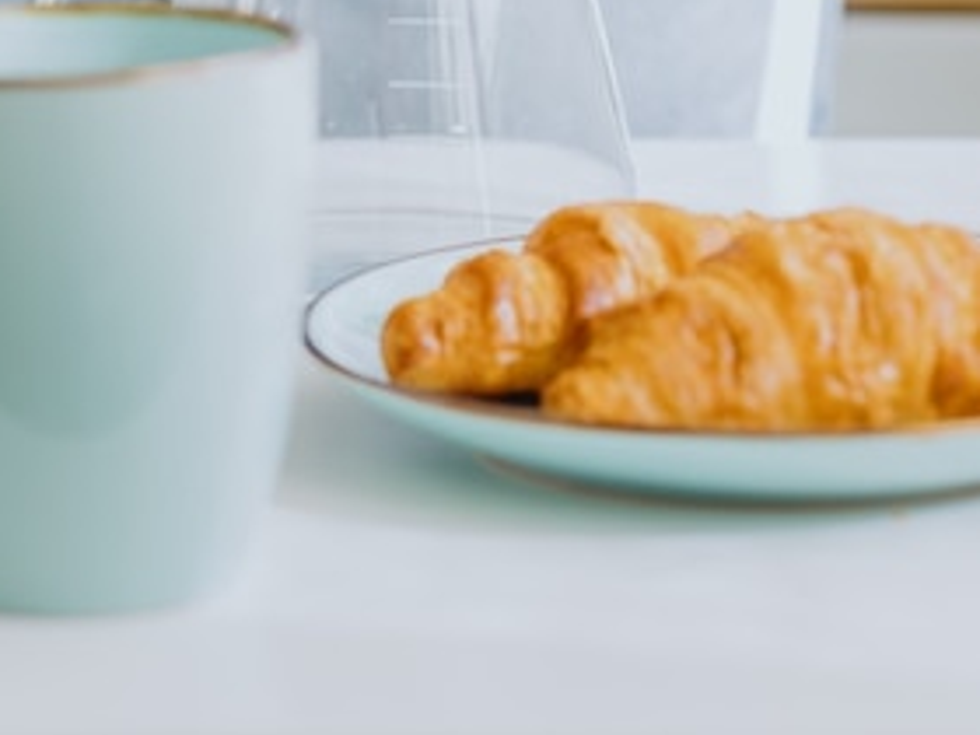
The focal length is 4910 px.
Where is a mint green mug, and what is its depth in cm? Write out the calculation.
Location: (50, 285)
Opposite edges: (1, 5), (113, 607)
Size in pixels = sqrt((113 - 1)**2 + (607 - 5)**2) = 612 px
Actual size ~ 12.5 cm
Depth = focal length * actual size / size in pixels = 4910 * 12.5 / 612 = 100.3 cm
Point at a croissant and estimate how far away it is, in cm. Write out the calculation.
Location: (544, 295)
Opposite edges: (386, 369), (747, 218)
Size in pixels = sqrt((747 - 386)**2 + (369 - 218)**2) = 391 px
Actual size ~ 8.6 cm
Depth = focal length * actual size / size in pixels = 4910 * 8.6 / 391 = 108.0 cm
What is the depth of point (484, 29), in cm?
121.2
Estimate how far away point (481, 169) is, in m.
1.215
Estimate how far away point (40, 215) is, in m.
0.989
